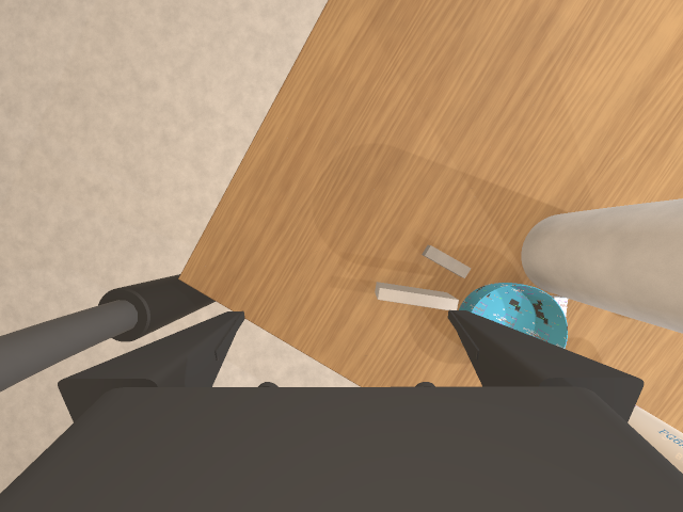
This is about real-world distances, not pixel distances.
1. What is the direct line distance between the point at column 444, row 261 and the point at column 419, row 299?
approx. 74 mm
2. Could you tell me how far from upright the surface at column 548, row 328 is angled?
approx. 10 degrees
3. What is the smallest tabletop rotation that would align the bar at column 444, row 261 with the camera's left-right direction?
approx. 30 degrees
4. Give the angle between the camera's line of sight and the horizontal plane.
approx. 85 degrees
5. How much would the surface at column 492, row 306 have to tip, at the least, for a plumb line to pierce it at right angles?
approx. 0 degrees
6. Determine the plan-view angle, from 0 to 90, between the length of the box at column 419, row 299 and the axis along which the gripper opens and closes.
approx. 9 degrees
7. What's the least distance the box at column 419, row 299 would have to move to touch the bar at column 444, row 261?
approx. 32 mm
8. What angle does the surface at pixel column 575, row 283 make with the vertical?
approx. 1 degree
